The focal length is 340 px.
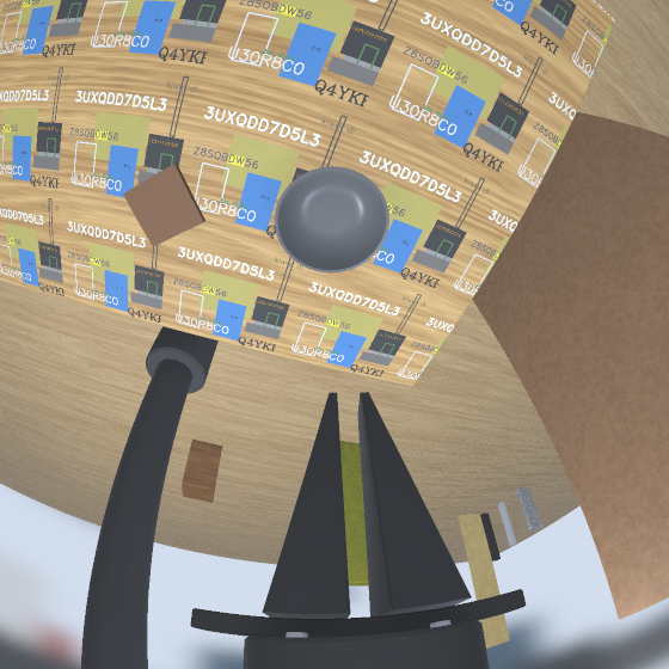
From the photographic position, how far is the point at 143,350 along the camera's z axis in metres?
1.38

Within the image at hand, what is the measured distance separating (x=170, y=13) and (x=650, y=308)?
2.383 ft

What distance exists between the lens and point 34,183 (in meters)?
0.27

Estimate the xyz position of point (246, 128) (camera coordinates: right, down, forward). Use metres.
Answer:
(-0.081, -0.190, 0.270)

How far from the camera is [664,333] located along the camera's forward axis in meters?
0.35

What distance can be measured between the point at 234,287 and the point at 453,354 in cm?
128.0

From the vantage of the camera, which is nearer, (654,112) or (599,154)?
(599,154)

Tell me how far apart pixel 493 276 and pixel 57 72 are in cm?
95.1

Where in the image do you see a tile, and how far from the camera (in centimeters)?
[164, 206], 30.4 centimeters

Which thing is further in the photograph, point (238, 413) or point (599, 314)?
point (238, 413)

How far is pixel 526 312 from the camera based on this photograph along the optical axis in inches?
26.91

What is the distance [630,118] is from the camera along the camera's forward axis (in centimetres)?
77.5

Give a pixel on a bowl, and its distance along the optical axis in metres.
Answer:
(331, 219), 0.330 metres

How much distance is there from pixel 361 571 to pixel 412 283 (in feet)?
4.70

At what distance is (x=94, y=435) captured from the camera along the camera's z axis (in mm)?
1817

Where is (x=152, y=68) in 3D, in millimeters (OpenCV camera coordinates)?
(-170, -248, 220)

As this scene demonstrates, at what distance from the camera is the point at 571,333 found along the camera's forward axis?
546 millimetres

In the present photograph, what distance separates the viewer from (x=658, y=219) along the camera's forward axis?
1.215ft

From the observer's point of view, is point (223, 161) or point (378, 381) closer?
point (223, 161)
